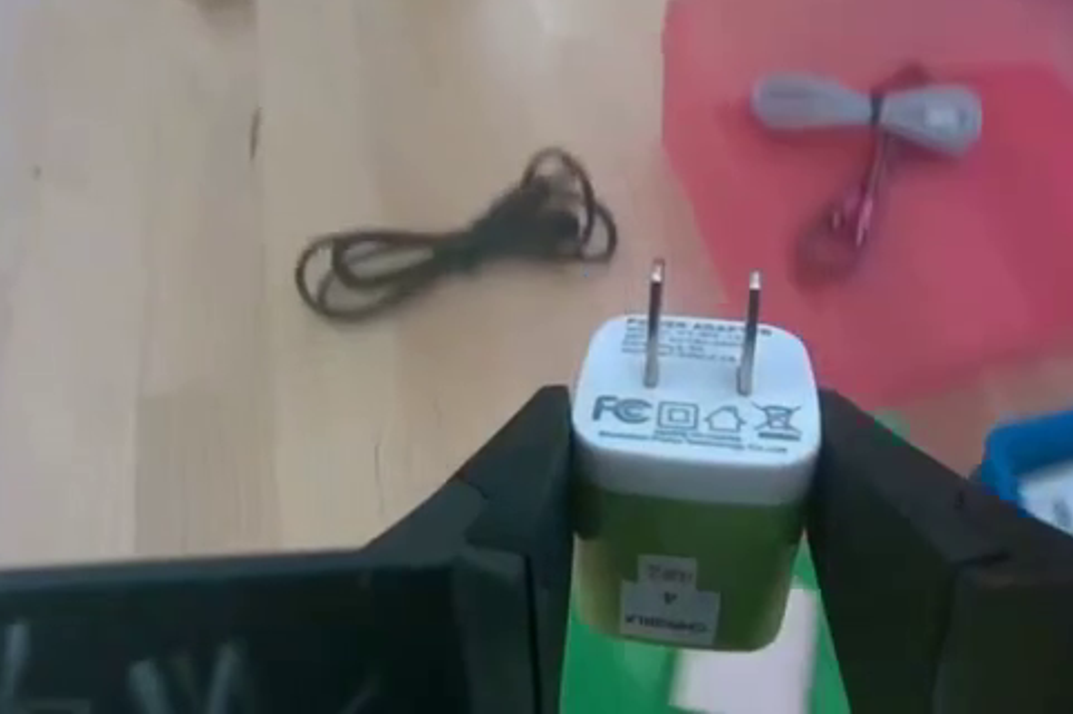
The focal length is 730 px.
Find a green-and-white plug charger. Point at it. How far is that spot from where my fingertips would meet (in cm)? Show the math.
Where the fingertips would meet: at (699, 438), depth: about 10.9 cm
Green-and-white plug charger: at (690, 496), depth: about 9.1 cm
Forward = object depth - fingertip depth = 9.1 - 10.9 = -1.8 cm
Right of the fingertips: about -0.3 cm
Down from the fingertips: about 0.4 cm
Total distance = sqrt(forward^2 + right^2 + down^2) = sqrt((-1.8)^2 + (-0.3)^2 + 0.4^2) = 1.9 cm
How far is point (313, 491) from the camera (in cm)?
26.3
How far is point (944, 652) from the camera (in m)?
0.063
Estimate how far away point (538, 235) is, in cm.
31.2
